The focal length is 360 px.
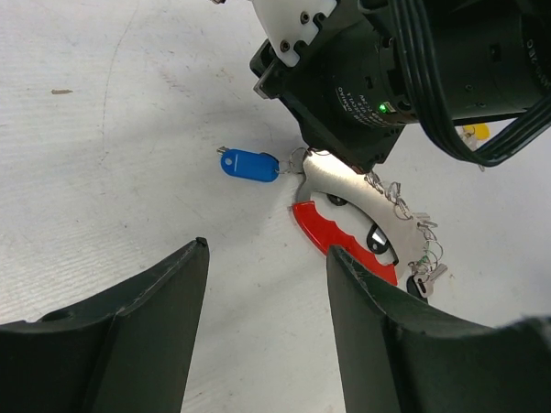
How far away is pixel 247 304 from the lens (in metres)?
0.260

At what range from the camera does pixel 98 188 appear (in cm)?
23.9

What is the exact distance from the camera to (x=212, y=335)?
0.243 meters

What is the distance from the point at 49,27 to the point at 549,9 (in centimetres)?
29.3

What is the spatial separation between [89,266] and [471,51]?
228 mm

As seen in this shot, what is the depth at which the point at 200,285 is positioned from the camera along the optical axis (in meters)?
0.139

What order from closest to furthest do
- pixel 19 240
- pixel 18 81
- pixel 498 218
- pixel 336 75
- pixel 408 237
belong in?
1. pixel 336 75
2. pixel 19 240
3. pixel 18 81
4. pixel 408 237
5. pixel 498 218

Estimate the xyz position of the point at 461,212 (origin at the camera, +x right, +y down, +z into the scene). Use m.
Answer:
(0.206, 0.007, 0.396)

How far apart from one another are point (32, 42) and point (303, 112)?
7.84 inches

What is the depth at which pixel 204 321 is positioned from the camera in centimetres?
24.4

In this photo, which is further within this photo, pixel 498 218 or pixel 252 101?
pixel 498 218

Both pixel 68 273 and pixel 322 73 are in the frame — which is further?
pixel 68 273

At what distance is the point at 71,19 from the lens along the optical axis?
265 millimetres

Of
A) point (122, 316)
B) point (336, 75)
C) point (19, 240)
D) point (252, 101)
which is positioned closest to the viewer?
point (122, 316)

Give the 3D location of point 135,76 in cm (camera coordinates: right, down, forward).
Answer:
(-10.7, -9.9, 27.4)

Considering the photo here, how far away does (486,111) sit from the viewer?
0.445 ft

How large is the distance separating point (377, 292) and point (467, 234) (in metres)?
0.348

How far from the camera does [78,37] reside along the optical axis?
26.3 centimetres

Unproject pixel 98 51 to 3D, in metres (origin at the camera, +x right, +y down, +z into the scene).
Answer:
(-0.131, -0.115, 0.267)

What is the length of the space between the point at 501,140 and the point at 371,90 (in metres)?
0.062

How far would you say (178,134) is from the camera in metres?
0.275

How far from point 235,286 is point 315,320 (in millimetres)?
71

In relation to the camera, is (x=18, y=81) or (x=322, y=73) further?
(x=18, y=81)
